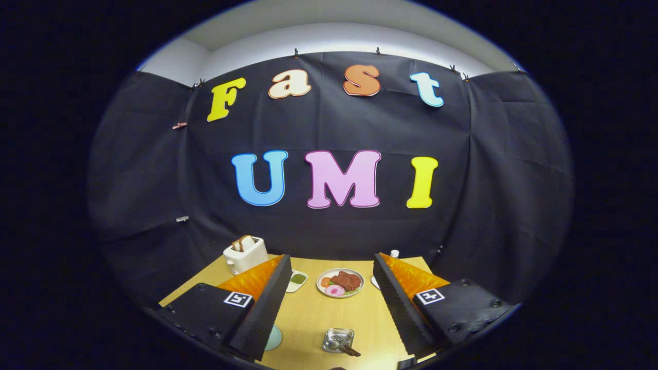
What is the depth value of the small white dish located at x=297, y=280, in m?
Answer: 0.644
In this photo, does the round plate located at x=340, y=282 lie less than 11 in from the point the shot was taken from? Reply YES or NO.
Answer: NO
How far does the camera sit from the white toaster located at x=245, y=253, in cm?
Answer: 62.6
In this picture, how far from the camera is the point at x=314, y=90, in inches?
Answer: 29.8
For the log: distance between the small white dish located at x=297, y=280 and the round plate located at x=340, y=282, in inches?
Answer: 7.6
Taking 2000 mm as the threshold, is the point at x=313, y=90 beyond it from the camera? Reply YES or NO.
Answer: NO
